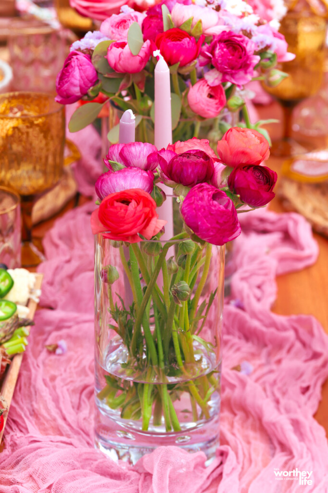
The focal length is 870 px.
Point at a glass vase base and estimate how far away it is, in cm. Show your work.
Location: (148, 444)
Opposite edges: (94, 444), (219, 443)
Span in the image = √((219 − 94)² + (444 − 443)²) = 125 px
Actual span ≈ 10.6 cm
Distance from the camera = focal length × actual span ÷ span in the image = 870 × 10.6 ÷ 125 = 73.8 cm
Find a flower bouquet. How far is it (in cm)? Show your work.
Location: (167, 287)
Opposite edges: (135, 460), (192, 139)
Span in the image = √((192 − 135)² + (460 − 139)²) = 326 px
Actual span ≈ 25.8 cm
Distance from the camera = focal length × actual span ÷ span in the image = 870 × 25.8 ÷ 326 = 68.9 cm
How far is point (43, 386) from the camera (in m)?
0.826
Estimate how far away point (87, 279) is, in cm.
96.8
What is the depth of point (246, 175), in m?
0.604
